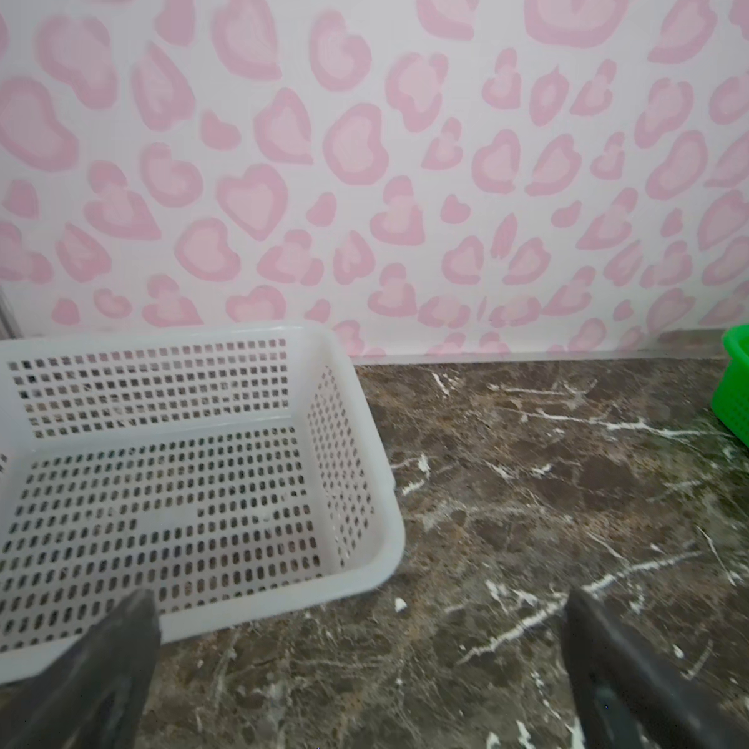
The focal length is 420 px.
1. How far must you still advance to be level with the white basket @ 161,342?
Still 31.4 centimeters.
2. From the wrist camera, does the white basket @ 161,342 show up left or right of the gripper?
My answer: left.
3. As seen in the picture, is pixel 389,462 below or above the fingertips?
Pixel 389,462 appears above the fingertips in the picture.
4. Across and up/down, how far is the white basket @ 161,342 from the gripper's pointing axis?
Move the gripper 18.1 centimeters left and 6.9 centimeters down.
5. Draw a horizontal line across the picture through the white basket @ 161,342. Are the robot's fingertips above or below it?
In the picture, the robot's fingertips are below the white basket @ 161,342.
